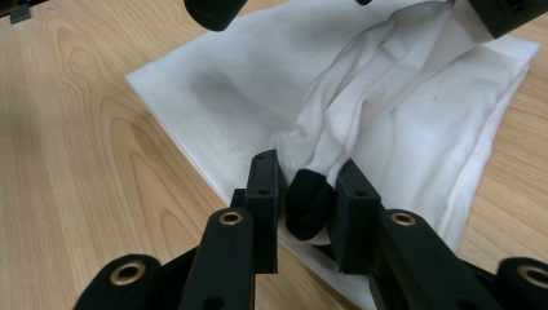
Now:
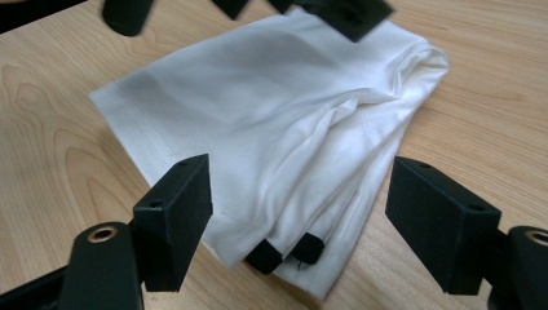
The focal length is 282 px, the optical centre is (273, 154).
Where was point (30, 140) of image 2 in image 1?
[78, 105]
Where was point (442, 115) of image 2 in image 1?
[544, 121]
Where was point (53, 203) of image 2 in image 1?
[96, 173]
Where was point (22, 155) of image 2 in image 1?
[70, 120]
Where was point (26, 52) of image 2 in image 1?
[81, 16]
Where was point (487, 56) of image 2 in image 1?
out of view
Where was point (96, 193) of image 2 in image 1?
[138, 167]
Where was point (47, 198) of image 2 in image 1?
[90, 167]
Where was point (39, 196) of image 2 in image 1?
[83, 165]
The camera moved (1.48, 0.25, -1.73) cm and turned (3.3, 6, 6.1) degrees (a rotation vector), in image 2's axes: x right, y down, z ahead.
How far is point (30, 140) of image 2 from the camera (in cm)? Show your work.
Match in image 1: (78, 105)
Lens distortion: small
Corrected for the turn = (78, 105) rotated by (-3.3, -6, -6.1) degrees = (29, 142)
Disparity in y = 142 − 140 = 2 px, too small to triangulate
Depth ≈ 20.6 cm
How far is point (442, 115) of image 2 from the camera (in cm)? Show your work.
Match in image 1: (544, 121)
Lens distortion: small
Corrected for the turn = (544, 121) rotated by (-3.3, -6, -6.1) degrees = (487, 115)
Disparity in x = 487 − 442 = 45 px
Pixels from centre = 487 − 273 = 214 px
Depth = (focal length × move right − pixels from centre × move ahead) ÷ disparity = (282 × 1.48 − 214 × (-1.73)) ÷ 45 = (417.36 − (-370.22)) ÷ 45 = 787.58 ÷ 45 = 17.5 cm
